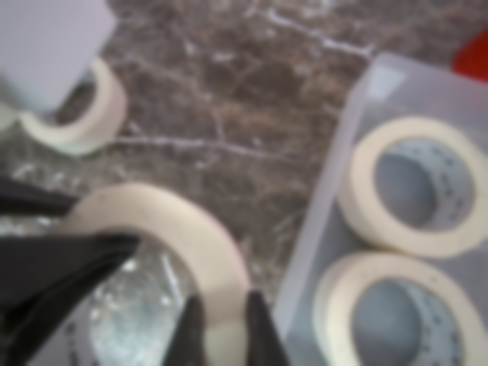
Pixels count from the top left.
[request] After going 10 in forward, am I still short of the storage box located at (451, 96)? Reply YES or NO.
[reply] NO
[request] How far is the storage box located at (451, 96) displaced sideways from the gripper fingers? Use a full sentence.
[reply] Lining my fingers up with the storage box located at (451, 96) takes a sideways move of 8.7 in to the right.
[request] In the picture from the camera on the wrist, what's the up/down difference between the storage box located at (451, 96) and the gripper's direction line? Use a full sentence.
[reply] In the wrist camera image, the vertical offset of the storage box located at (451, 96) from the gripper's pointing line is 2.4 in up.
